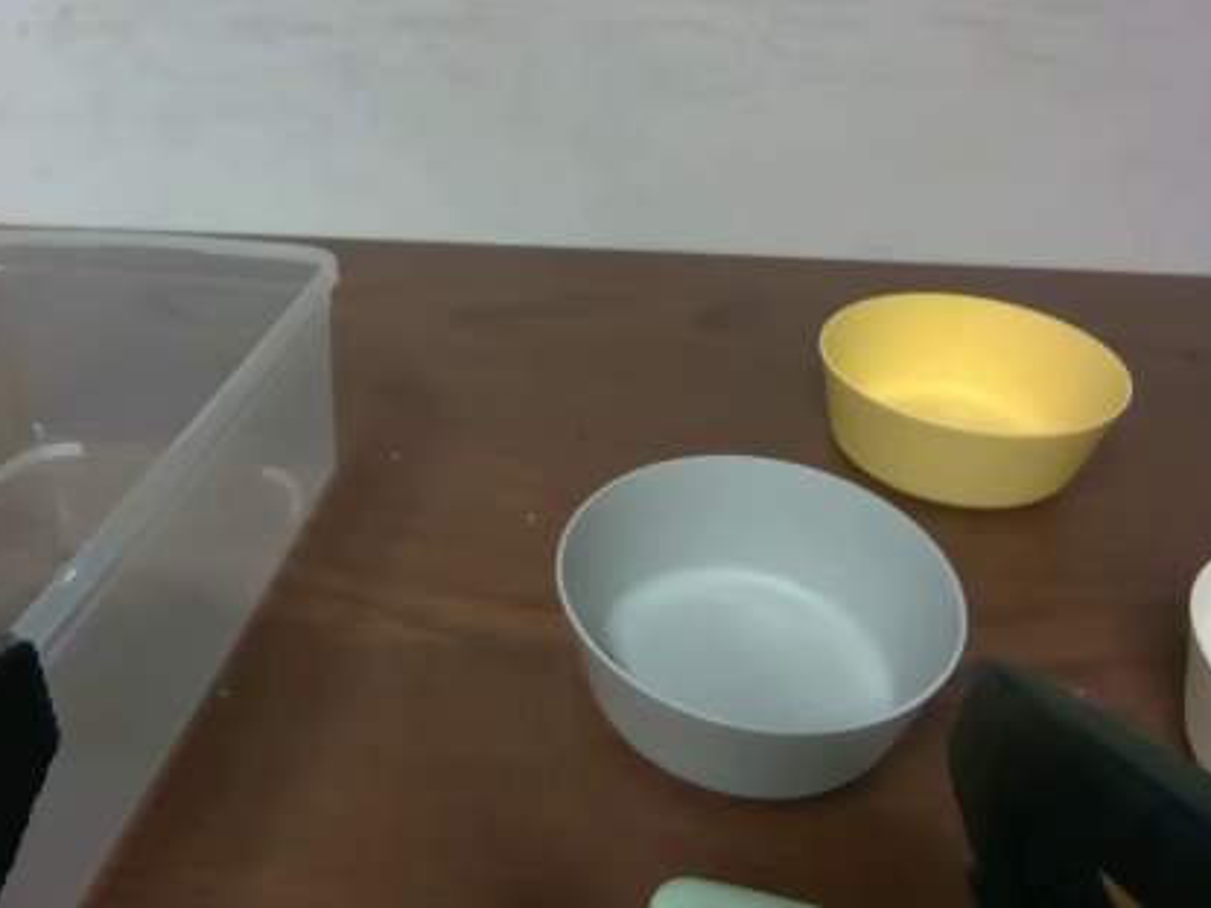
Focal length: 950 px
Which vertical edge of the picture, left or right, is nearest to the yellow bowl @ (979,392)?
right
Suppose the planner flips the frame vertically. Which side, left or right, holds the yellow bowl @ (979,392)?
right
